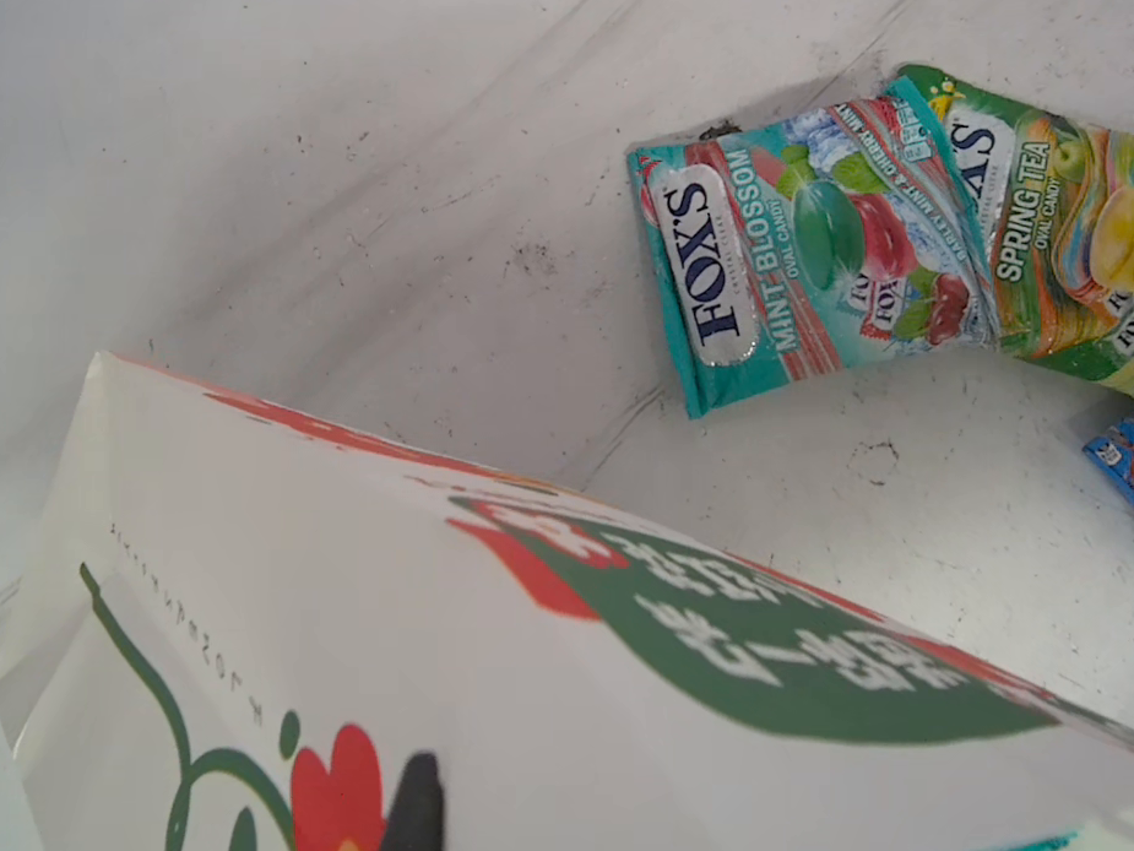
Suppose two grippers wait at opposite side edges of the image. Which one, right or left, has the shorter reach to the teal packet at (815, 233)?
right
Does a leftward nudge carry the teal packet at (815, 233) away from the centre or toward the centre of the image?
toward the centre
